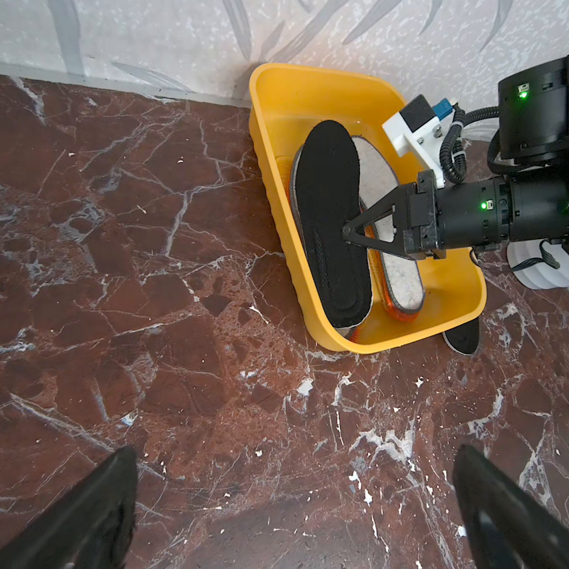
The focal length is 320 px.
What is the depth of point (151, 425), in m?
0.288
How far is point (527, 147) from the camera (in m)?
0.250
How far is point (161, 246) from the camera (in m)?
0.345
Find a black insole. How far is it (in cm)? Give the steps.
Location: (329, 159)
Endpoints: (322, 122), (341, 327)
Span in the image = √((341 − 322)² + (327 − 122)²) = 206 px
Physical span ≈ 24.0 cm
Distance = focal length × physical span / span in the image = 320 × 24.0 / 206 = 37.3 cm
